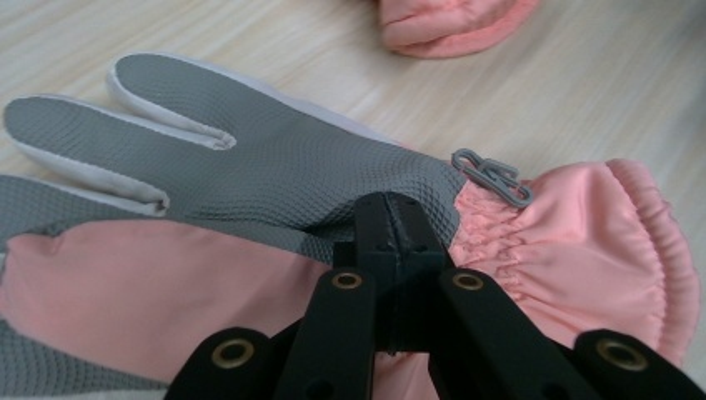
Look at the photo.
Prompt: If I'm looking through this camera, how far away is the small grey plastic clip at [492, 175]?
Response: about 13.1 centimeters

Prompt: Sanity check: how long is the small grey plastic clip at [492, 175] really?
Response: about 3.2 centimeters

